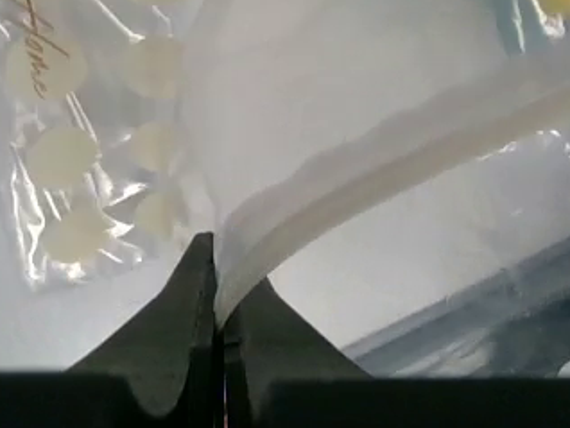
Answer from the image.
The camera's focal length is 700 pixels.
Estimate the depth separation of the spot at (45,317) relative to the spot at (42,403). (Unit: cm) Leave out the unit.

28.6

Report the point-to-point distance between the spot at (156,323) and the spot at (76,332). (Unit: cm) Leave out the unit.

25.1

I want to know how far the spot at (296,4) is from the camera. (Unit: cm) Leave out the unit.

30.1

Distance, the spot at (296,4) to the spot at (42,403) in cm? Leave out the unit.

28.6

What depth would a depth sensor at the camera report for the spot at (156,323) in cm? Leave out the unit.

9.7

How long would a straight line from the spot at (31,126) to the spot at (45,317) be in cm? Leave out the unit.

9.5

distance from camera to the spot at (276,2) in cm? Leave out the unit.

29.7

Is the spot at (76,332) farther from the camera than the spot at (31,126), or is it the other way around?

spot at (76,332)

